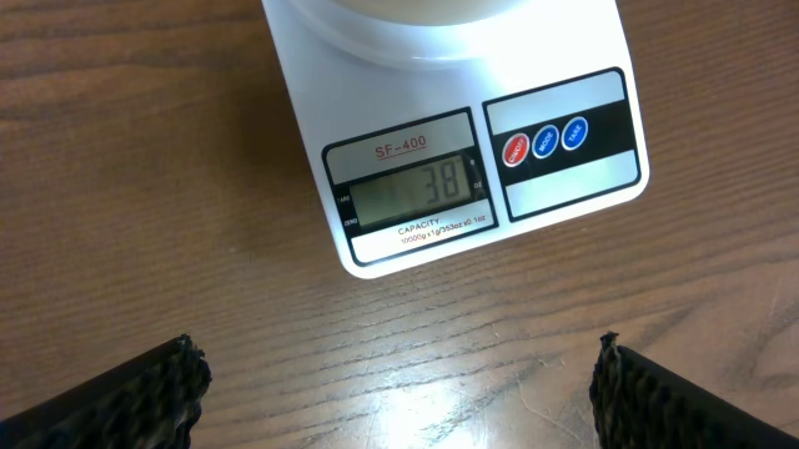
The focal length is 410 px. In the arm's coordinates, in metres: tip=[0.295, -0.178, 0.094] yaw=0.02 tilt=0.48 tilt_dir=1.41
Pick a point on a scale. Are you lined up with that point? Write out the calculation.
Scale: pixel (470, 119)
Where the gripper would land: (380, 299)
Error right in the picture ≈ 0.037 m
Error up in the picture ≈ 0.082 m
Picture right, in the arm's axes = (cos(yaw), sin(yaw)) = (cos(0.02), sin(0.02)) = (1.000, 0.020)
Picture up, in the arm's axes = (-sin(yaw), cos(yaw)) = (-0.020, 1.000)
Move = error right * picture right + error up * picture up = 0.037 * (1.000, 0.020) + 0.082 * (-0.020, 1.000) = (0.035, 0.083) m
Goal = tip + move = (0.295, -0.178) + (0.035, 0.083) = (0.330, -0.095) m
Length of the move = sqrt(0.035^2 + 0.083^2) = 0.090 m
Lined up (within 0.02 m)? 0.090 >= 0.02, so no
